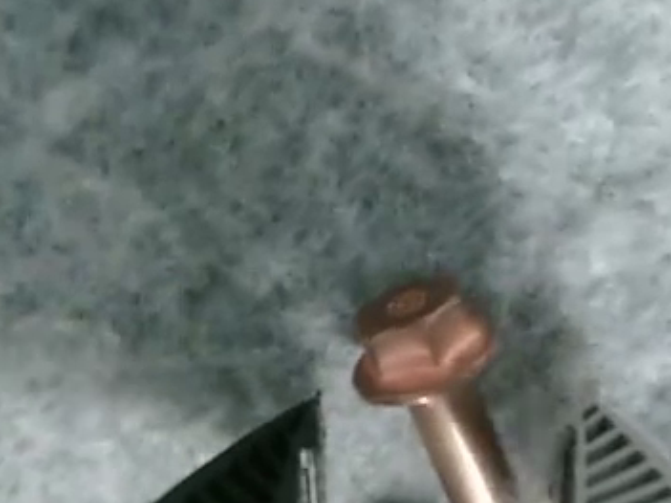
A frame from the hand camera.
What is the Euclidean distance between the surface at (266,274) and the bolt at (452,404) in centimeters? Round it.
=> 3
What is the Euclidean distance between the surface at (534,310) and the surface at (614,454) in centimeters? Round it.
=> 2
What is the Euclidean distance between the surface at (454,25) and the surface at (150,320) in centimeters? Round it.
=> 6
What is the Euclidean distance between the surface at (564,211) and the surface at (390,429) in centimeters? Round it.
=> 4
distance from camera to the bolt at (452,404) in centimeters? Round it.
=> 11
Compute the depth of the surface at (534,310) in camera coordinates. Give it in centimeters. Round it.
=> 12
